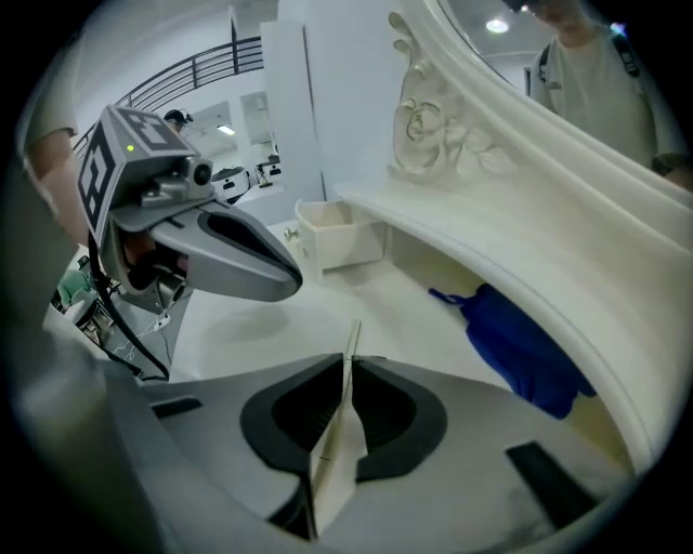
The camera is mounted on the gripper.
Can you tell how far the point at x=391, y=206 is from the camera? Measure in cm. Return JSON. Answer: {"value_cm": 15.2}
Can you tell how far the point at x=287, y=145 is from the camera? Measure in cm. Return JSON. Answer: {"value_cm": 79.2}
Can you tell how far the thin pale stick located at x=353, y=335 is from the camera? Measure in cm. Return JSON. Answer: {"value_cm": 14.6}
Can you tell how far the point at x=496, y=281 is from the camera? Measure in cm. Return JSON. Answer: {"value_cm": 7.3}
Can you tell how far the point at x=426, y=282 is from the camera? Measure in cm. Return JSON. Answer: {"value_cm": 19.2}
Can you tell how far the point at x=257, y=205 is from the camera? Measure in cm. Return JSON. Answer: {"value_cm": 93.8}
